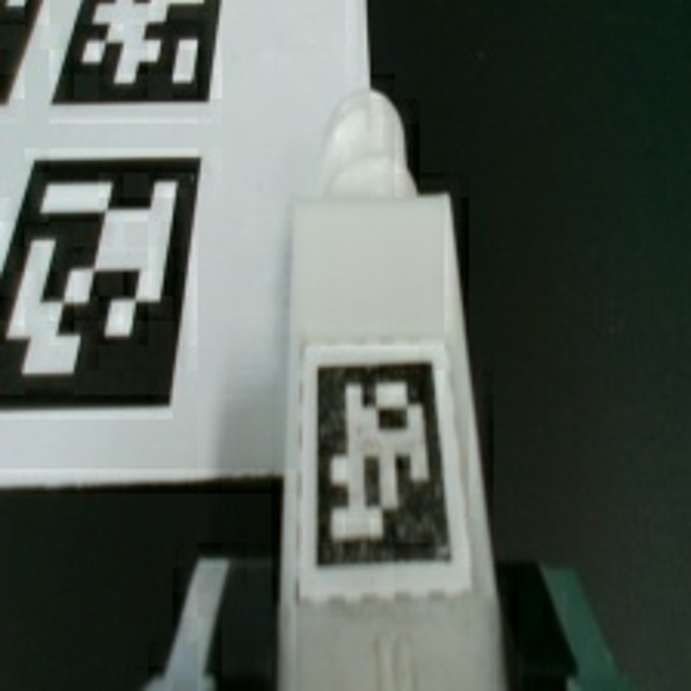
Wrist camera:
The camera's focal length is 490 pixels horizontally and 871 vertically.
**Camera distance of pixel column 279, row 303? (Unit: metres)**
0.122 m from the camera.

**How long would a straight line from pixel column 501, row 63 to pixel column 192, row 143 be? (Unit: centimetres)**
Somewhere around 9.6 cm.

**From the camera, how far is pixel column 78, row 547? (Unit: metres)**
Its depth is about 0.101 m.

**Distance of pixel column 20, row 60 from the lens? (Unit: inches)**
Looks like 6.0 in.

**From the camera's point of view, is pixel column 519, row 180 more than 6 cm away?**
yes

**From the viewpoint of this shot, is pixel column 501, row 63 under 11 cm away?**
no

